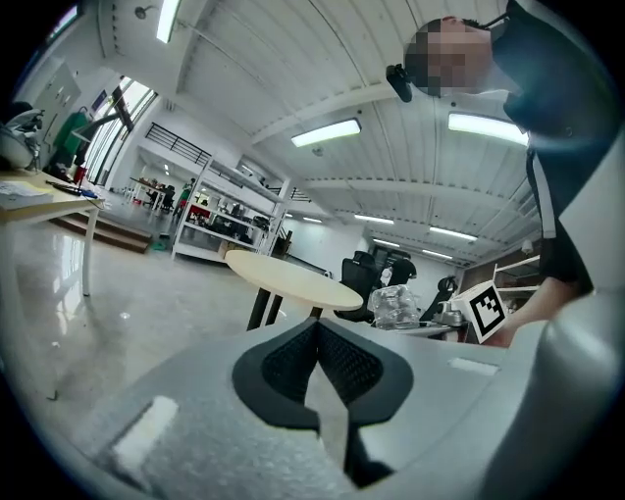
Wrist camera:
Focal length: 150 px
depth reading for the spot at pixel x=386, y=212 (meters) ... 4.23
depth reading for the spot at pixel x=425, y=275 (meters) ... 5.14
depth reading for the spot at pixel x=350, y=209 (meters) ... 5.12
